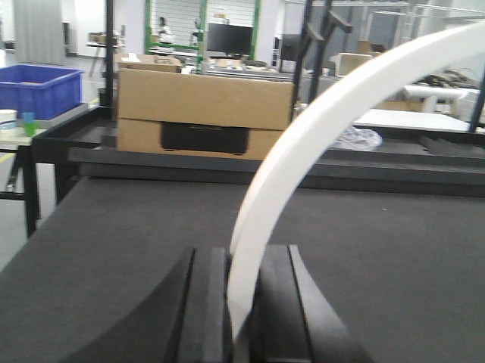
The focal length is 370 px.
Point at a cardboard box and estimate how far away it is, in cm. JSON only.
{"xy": [152, 96], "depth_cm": 97.8}
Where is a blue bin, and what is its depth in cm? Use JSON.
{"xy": [44, 91], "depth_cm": 151.5}
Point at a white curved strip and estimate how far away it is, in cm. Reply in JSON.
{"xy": [314, 131], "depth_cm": 9.0}
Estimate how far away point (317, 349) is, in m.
0.069
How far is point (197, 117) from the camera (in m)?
1.004
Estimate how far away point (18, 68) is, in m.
1.780
